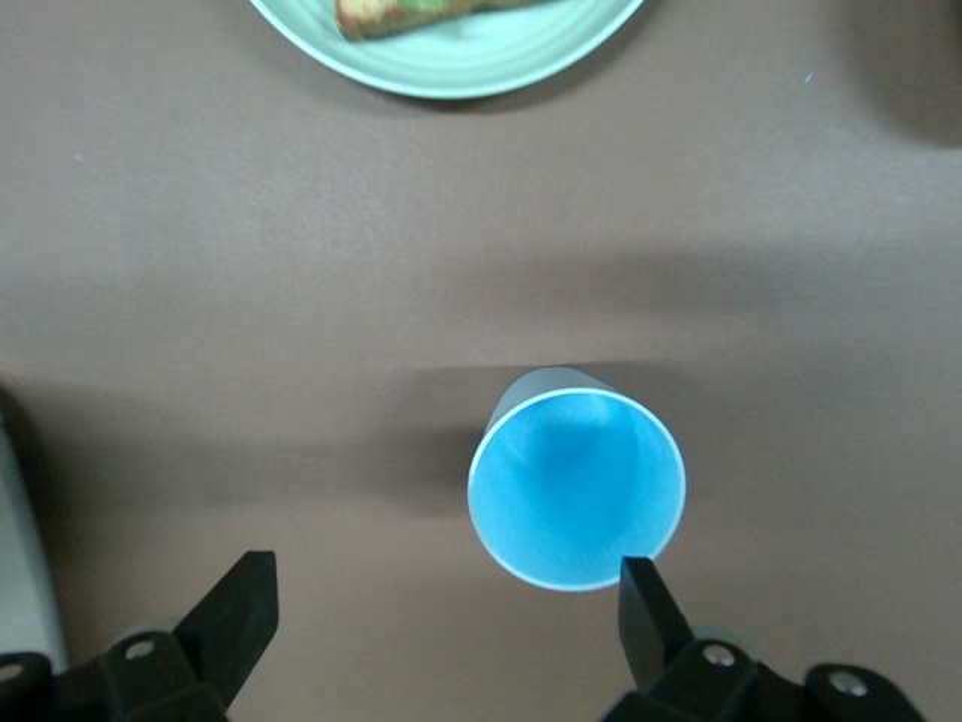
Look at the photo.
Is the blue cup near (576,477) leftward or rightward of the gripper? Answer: From the hand's current position, the blue cup near (576,477) is to the right.
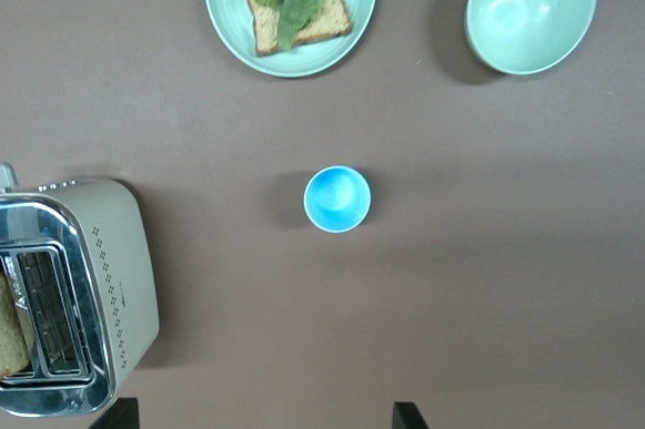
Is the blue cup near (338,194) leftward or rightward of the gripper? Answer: From the hand's current position, the blue cup near (338,194) is to the right.
